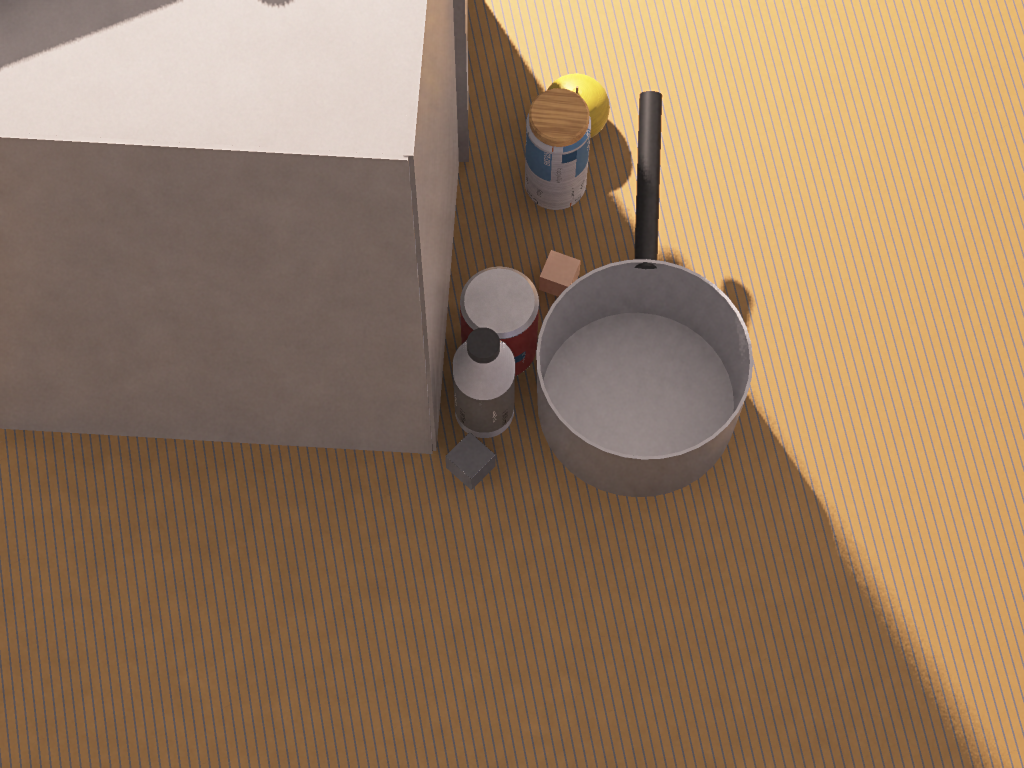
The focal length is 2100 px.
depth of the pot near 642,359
about 206 centimetres

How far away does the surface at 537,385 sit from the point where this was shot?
about 198 centimetres

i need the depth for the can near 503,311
about 196 centimetres

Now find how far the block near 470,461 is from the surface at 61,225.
about 53 centimetres

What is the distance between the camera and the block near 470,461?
about 199 centimetres

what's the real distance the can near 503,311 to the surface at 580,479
about 18 centimetres

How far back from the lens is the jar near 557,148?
about 200 centimetres

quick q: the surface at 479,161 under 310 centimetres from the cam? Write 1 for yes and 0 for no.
1

